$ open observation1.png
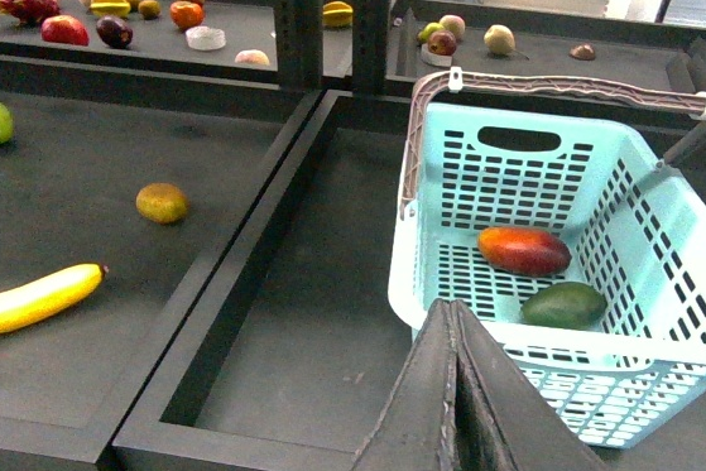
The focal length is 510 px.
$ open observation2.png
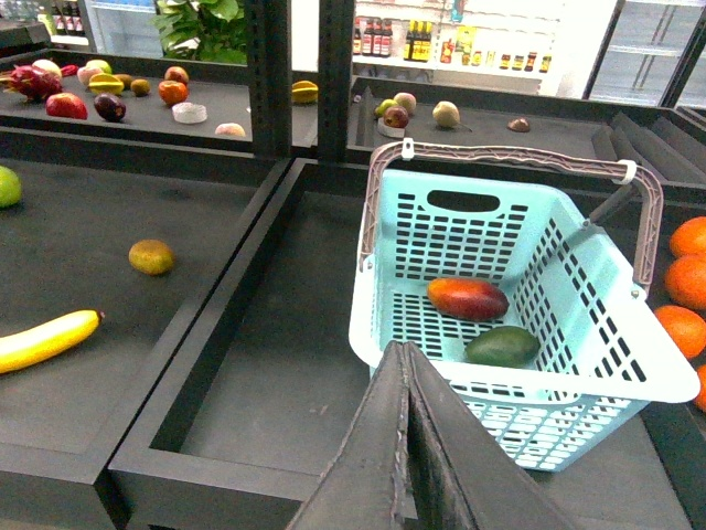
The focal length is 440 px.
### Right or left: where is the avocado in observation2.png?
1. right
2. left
1. right

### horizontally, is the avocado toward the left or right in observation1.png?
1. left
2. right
2. right

